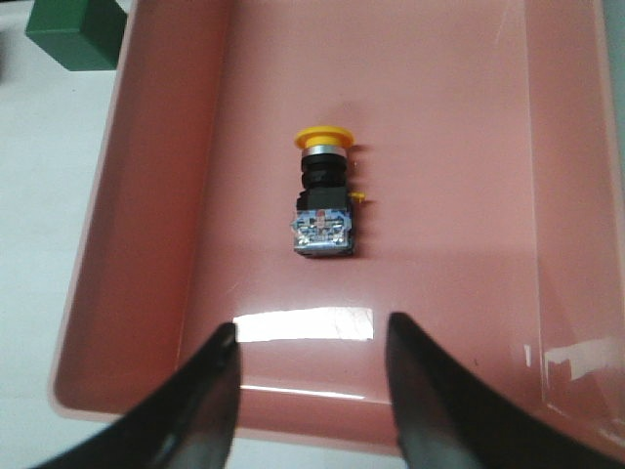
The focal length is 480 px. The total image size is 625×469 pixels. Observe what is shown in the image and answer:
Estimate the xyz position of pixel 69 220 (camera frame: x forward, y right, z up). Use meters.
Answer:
(0.342, -0.175, 0.003)

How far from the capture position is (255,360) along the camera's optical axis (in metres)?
0.28

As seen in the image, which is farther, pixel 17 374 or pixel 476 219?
pixel 17 374

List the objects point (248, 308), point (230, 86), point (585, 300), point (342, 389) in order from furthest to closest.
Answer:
point (230, 86), point (248, 308), point (342, 389), point (585, 300)

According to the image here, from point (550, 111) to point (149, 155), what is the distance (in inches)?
8.78

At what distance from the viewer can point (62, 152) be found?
0.36m

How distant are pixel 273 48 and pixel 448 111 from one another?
13.4 cm

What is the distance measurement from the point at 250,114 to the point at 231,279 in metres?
0.12

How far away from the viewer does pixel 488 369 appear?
0.847 ft

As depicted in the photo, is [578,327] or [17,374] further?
[17,374]

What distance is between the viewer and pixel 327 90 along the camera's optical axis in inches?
12.94

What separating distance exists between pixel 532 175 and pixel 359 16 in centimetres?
16.4

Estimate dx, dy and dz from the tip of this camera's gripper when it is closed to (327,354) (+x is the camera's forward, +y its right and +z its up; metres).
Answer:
(0.159, 0.006, -0.043)

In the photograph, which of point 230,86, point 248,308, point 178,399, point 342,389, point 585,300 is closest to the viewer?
point 178,399

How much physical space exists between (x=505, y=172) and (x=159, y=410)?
10.26 inches

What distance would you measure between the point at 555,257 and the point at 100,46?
0.33 meters

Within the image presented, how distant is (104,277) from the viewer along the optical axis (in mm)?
234

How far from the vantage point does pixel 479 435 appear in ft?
0.22

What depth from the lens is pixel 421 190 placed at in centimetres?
29.5

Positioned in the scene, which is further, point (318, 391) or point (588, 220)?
point (318, 391)

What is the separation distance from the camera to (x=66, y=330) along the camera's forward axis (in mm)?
212

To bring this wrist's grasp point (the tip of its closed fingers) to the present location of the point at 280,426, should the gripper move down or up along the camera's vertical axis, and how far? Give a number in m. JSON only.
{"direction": "down", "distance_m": 0.056}

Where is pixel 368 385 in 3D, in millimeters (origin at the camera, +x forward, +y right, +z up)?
(267, 29, -90)

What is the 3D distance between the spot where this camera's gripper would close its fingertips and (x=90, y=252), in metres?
0.15

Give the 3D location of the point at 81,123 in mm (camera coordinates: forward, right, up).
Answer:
(364, -177, 76)

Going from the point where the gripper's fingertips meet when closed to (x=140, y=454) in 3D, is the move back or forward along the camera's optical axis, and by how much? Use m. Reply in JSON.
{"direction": "back", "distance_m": 0.053}

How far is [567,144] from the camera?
9.55 inches
